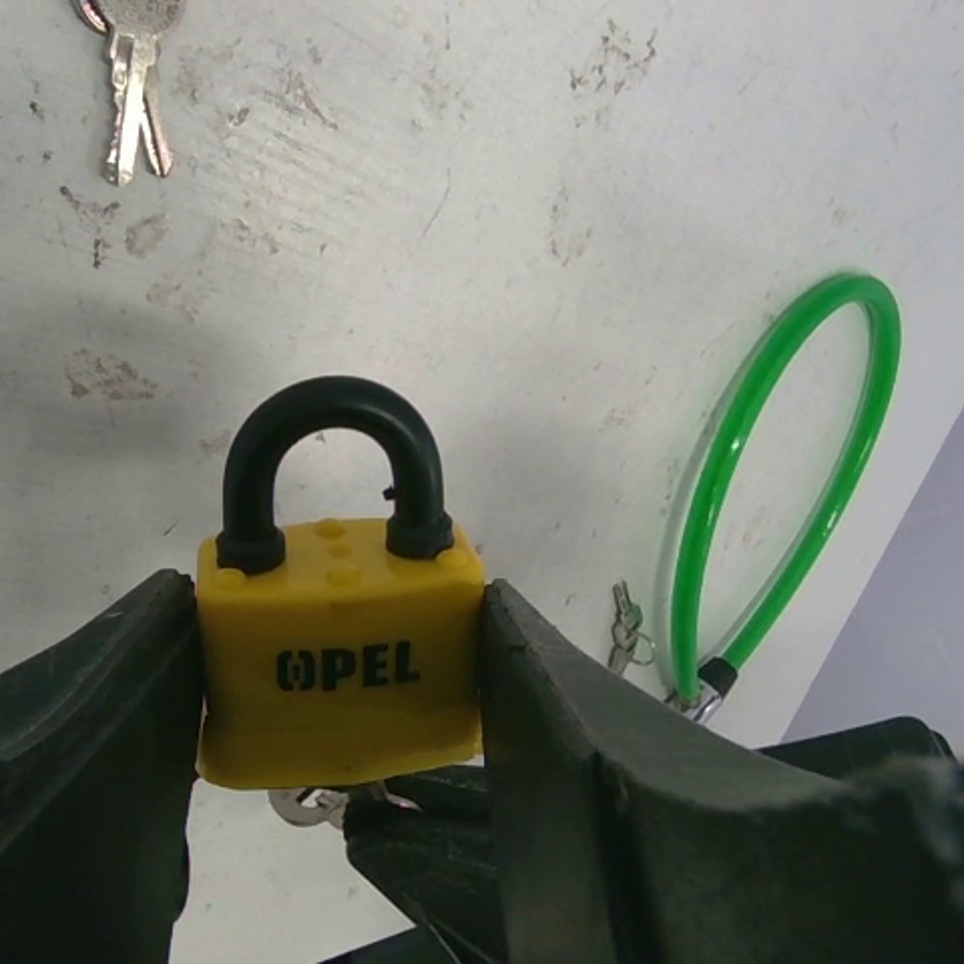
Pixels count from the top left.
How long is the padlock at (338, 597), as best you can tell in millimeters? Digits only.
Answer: 64
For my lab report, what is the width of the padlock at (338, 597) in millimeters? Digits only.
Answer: 43
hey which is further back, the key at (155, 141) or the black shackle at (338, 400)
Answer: key
